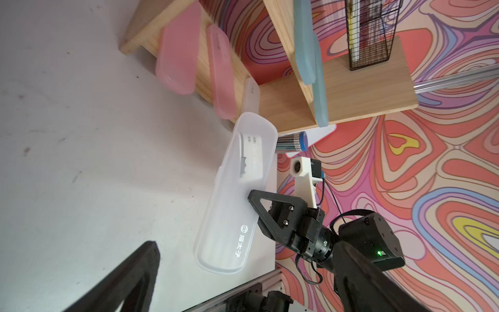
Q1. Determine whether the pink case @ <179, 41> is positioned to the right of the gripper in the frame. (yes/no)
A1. no

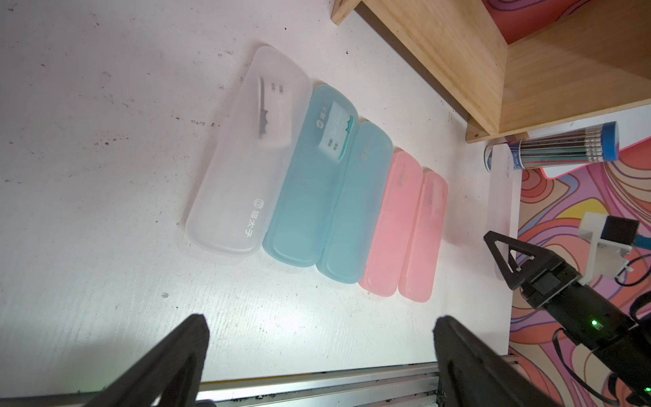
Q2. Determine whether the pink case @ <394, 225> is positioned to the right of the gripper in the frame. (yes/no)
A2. yes

